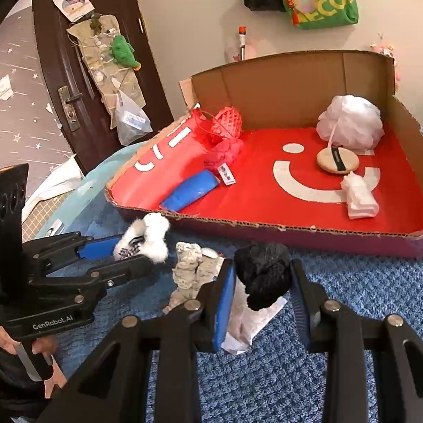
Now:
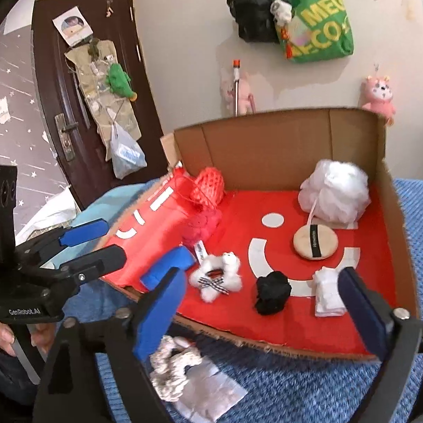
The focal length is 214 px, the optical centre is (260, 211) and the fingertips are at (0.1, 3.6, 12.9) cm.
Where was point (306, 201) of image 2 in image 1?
[324, 129]
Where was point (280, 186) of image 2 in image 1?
[297, 123]
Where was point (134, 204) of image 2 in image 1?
[153, 139]
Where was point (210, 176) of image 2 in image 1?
[229, 114]
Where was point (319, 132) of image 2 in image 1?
[334, 72]
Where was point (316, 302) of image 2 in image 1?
[348, 203]
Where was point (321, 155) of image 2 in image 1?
[336, 93]
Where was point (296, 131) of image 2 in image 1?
[311, 71]
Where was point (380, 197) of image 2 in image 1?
[394, 128]
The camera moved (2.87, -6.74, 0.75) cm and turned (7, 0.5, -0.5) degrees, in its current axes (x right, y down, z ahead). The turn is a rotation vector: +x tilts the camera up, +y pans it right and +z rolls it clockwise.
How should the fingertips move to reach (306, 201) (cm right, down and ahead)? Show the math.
In image 1: (324, 129)
Lens distortion: too large to triangulate
Depth ≈ 28.6 cm
Right of the camera ≈ 6.2 cm
Down from the camera ≈ -1.5 cm
Offset = (right, down, depth) - fingertips = (6.2, -1.5, 28.6) - (0.1, 3.6, 12.9) = (6.1, -5.1, 15.7) cm
Is that point where the fingertips would close? no
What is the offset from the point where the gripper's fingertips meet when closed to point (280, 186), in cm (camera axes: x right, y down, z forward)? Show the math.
In image 1: (297, 123)
Lens distortion: too large to triangulate
Depth ≈ 35.6 cm
Right of the camera = (x - centre x) · depth / focal length = (280 - 260) · 35.6 / 214 = 3.3 cm
Down from the camera = (y - centre y) · depth / focal length = (186 - 211) · 35.6 / 214 = -4.2 cm
Offset = (right, down, depth) - fingertips = (3.3, -4.2, 35.6) - (0.1, 3.6, 12.9) = (3.2, -7.8, 22.7) cm
Is that point where the fingertips would close? no
